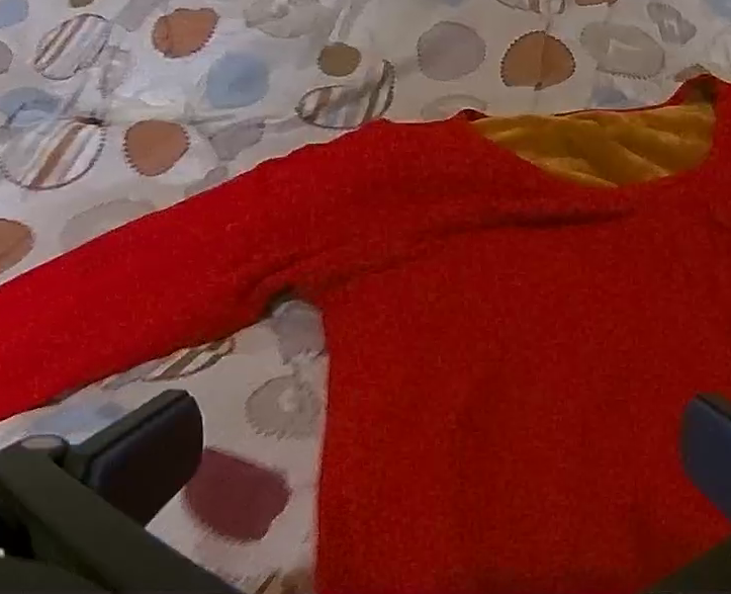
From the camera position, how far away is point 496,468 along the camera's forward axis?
0.902ft

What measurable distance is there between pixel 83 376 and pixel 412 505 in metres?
0.191

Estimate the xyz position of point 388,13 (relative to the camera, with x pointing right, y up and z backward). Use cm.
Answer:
(1.7, 24.0, -60.8)

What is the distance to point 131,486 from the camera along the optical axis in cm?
11.2

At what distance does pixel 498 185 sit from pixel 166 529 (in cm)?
25.9

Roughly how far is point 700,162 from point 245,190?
29.0 centimetres

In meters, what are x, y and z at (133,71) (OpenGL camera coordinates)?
(-0.197, 0.183, -0.588)

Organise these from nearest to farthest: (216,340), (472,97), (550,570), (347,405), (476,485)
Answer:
(550,570)
(476,485)
(347,405)
(216,340)
(472,97)

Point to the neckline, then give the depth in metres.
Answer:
(595, 143), 0.451 metres

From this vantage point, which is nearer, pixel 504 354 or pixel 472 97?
pixel 504 354

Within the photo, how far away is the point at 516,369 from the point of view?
317mm

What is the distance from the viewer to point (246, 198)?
0.453 metres

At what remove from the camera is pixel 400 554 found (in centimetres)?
25.2

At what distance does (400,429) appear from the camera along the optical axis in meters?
0.297

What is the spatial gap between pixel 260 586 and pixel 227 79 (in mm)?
423

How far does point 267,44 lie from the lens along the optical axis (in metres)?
0.586

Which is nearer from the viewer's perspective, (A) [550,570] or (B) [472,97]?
(A) [550,570]

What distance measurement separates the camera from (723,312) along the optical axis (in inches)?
12.75
